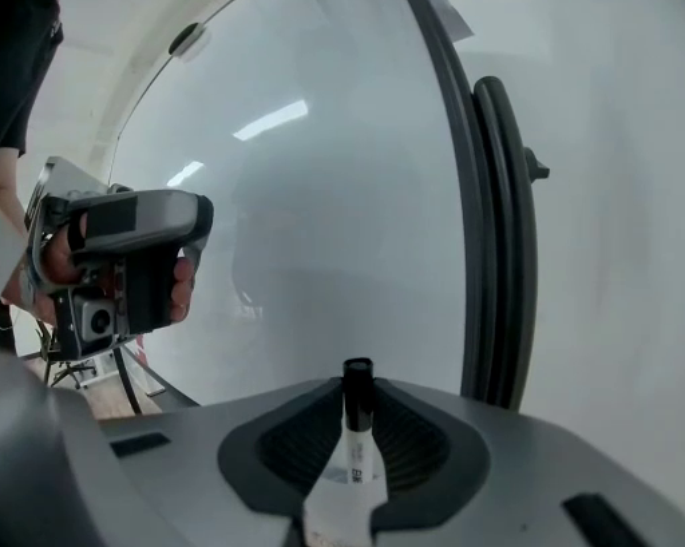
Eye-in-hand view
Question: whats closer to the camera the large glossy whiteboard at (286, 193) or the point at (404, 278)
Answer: The point at (404, 278)

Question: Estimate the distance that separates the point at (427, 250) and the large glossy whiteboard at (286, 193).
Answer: 12.5cm

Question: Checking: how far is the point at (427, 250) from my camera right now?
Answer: 12.6cm

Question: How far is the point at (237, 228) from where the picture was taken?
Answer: 19.5cm

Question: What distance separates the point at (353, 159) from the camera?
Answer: 14.2cm

